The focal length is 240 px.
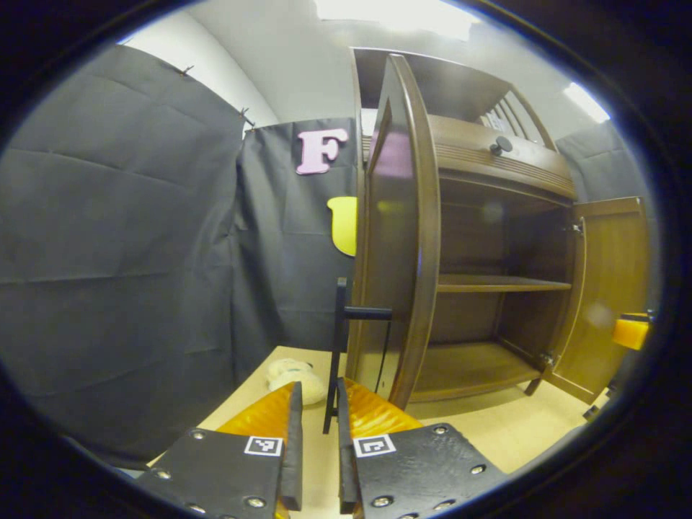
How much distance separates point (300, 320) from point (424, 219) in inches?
27.62

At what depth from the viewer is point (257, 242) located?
0.72 m

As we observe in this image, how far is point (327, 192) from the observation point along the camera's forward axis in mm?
755

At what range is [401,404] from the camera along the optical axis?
0.10 metres

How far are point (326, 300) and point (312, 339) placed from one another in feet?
0.52

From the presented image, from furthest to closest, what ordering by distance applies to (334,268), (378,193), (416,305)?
1. (334,268)
2. (378,193)
3. (416,305)

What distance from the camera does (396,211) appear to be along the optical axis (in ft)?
0.44

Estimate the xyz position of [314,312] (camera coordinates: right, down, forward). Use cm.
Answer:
(-10.0, 19.8, 73.3)

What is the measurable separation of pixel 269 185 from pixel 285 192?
0.07m

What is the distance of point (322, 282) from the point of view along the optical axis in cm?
73.9

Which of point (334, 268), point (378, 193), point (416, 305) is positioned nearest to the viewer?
point (416, 305)

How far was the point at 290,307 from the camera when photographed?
2.387ft

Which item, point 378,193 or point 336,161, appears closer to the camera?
point 378,193

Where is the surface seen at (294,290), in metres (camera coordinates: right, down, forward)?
(-0.166, 0.114, 0.731)

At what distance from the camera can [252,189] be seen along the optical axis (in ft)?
2.40

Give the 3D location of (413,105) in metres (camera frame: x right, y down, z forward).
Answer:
(0.041, -0.094, 0.095)

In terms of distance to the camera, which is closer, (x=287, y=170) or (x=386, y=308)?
(x=386, y=308)

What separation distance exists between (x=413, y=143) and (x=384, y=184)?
64 millimetres

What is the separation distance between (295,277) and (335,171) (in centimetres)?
44.1

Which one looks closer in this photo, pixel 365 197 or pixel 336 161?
pixel 365 197

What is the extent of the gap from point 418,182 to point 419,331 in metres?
0.08

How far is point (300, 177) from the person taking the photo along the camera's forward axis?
0.75 meters

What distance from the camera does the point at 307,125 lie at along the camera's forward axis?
76.6 centimetres
